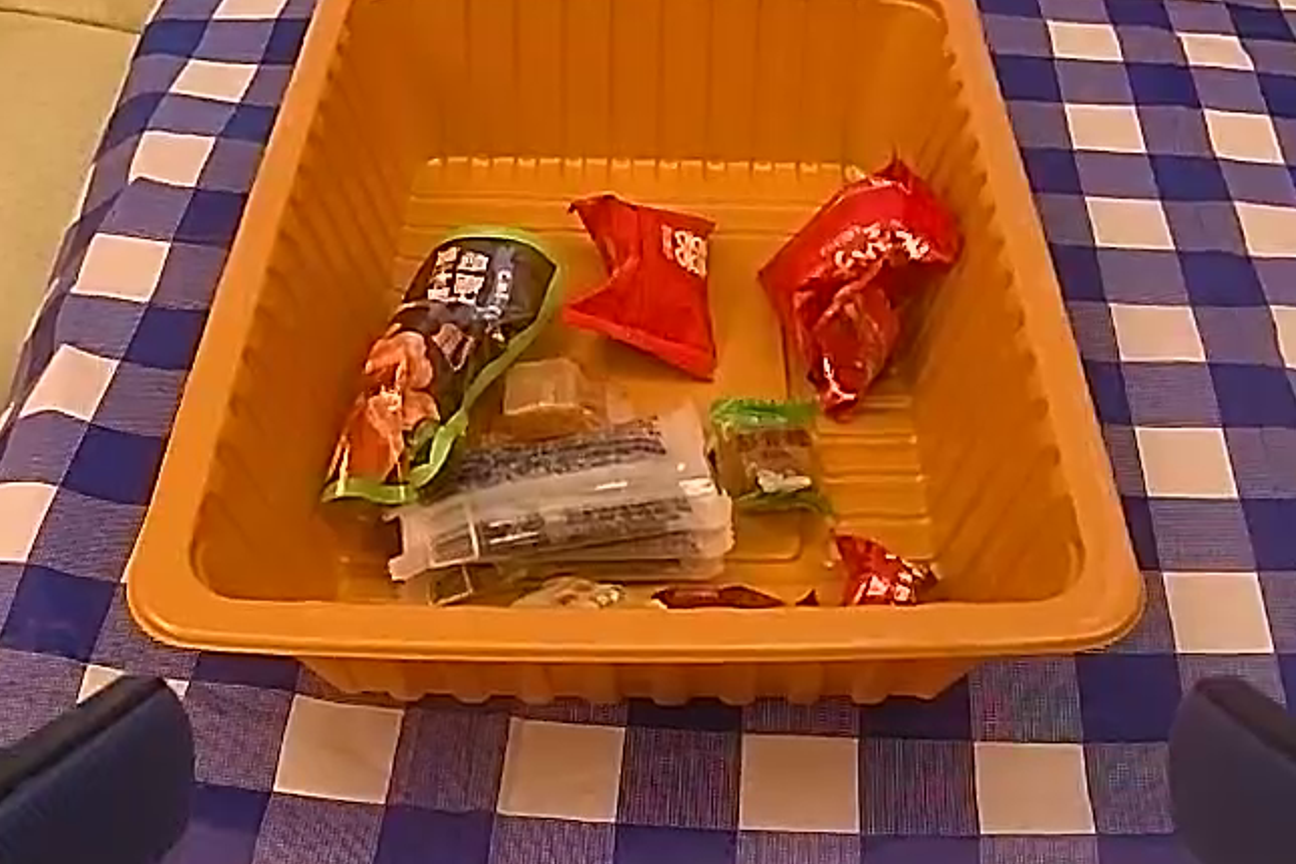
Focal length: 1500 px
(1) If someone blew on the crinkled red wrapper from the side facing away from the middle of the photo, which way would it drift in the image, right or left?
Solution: Left.
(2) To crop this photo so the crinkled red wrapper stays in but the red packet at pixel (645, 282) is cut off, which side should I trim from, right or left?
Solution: Left.
